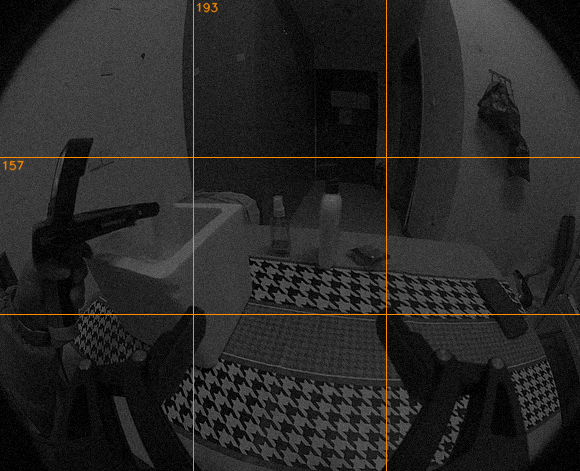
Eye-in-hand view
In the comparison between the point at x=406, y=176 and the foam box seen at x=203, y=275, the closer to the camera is the foam box seen at x=203, y=275.
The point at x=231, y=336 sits 11.7 inches from the camera.
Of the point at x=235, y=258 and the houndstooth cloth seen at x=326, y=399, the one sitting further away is the point at x=235, y=258.
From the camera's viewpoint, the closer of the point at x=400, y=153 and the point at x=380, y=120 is the point at x=400, y=153.
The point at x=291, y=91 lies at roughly 72.6 inches from the camera.
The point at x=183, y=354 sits 3.2 inches from the camera.
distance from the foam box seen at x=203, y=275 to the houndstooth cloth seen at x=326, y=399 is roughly 7.8 inches
